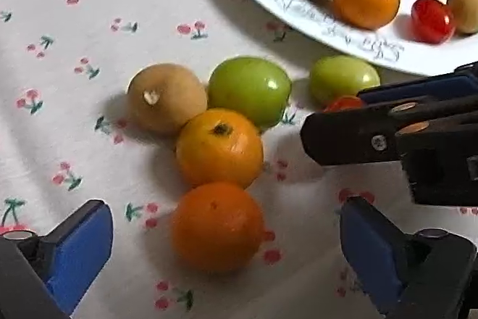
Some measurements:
From where the camera stands, is the orange at pixel (215, 228) or the green fruit at pixel (251, 86) closer?
Answer:
the orange
Width across the orange at pixel (215, 228), please. No need to be exact. Say it as you would aloud.
Answer:
three centimetres
